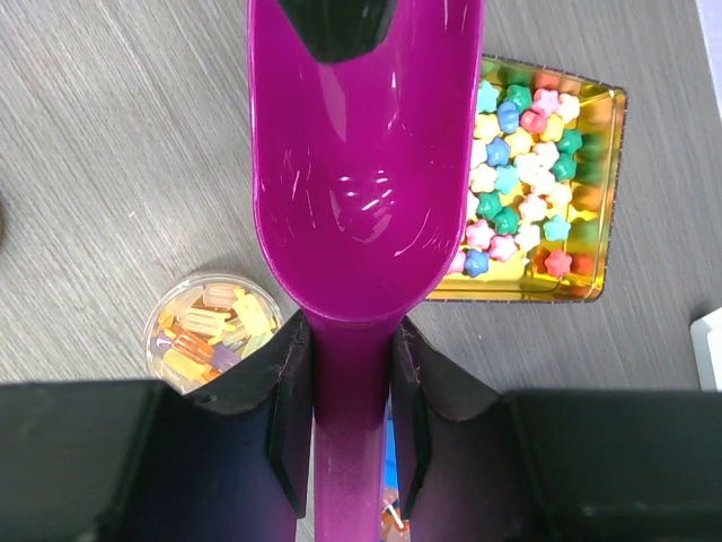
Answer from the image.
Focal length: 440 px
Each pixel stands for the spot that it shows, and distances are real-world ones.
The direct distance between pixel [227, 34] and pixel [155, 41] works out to 4.6cm.
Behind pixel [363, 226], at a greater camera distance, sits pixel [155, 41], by 14.7cm.
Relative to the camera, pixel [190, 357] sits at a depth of 29.5cm.
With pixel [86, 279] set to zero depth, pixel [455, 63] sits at -17.7cm.
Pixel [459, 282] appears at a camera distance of 36.4cm.
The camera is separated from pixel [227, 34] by 29.5cm.
